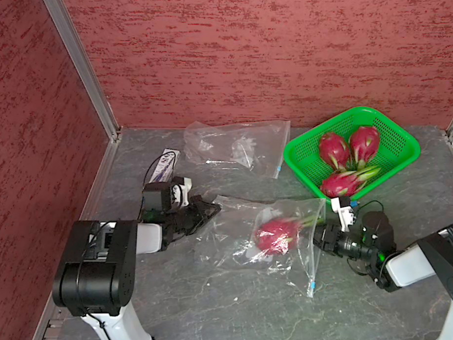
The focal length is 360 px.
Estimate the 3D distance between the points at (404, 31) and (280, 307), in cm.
79.8
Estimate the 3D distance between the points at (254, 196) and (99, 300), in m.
0.613
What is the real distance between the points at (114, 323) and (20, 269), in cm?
43.1
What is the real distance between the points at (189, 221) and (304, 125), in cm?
57.1
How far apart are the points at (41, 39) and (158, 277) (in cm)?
66.0
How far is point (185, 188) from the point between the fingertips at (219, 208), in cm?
10.9
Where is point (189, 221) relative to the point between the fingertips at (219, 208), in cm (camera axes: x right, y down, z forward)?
-5.9, 1.9, -10.2
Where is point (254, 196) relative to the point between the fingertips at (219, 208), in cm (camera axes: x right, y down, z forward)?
9.2, -2.4, 9.3
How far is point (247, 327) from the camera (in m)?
0.832
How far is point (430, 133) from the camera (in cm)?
124.0
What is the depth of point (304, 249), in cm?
86.2
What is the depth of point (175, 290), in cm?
88.7
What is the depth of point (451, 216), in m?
1.032
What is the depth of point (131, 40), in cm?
100.8
